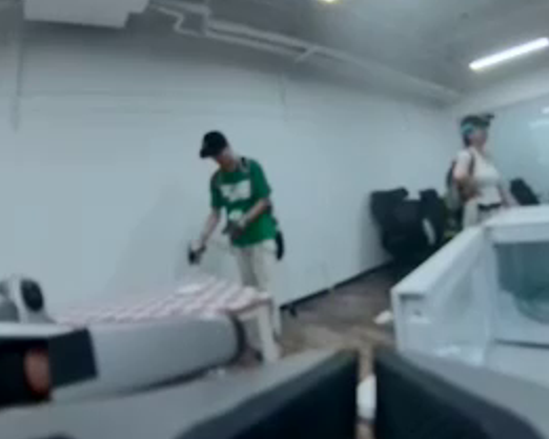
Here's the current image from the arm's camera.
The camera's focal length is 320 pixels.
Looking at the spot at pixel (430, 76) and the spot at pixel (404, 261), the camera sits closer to the spot at pixel (404, 261).
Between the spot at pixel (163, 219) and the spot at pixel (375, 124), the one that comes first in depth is the spot at pixel (163, 219).
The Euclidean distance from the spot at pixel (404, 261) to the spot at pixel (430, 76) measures 3.67 m.
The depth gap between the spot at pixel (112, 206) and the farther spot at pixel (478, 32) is 1.28 m.
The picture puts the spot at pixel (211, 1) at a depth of 2.96 m.
